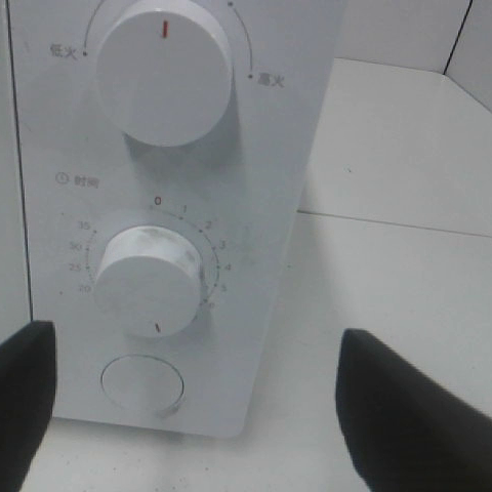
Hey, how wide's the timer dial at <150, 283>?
3.5 cm
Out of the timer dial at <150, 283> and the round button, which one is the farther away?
the round button
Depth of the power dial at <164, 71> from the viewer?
13.7 cm
